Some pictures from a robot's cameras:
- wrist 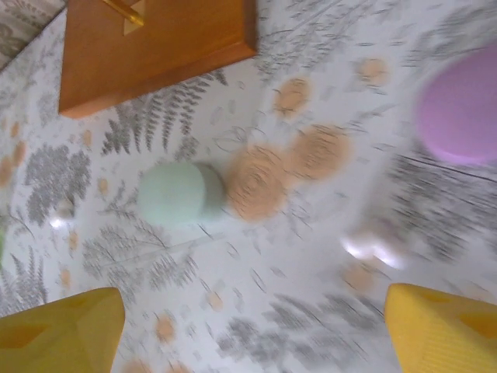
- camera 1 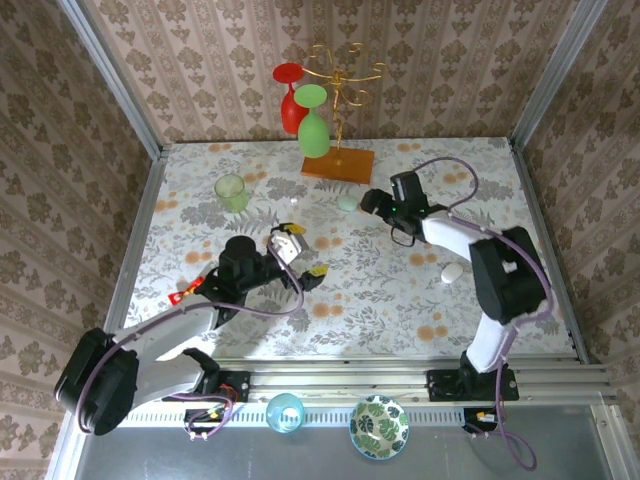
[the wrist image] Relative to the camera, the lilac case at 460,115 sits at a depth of 11.4 centimetres.
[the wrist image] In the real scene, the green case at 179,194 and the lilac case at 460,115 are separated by 14.4 centimetres, point to point.
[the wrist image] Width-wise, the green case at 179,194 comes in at 3.7 centimetres.
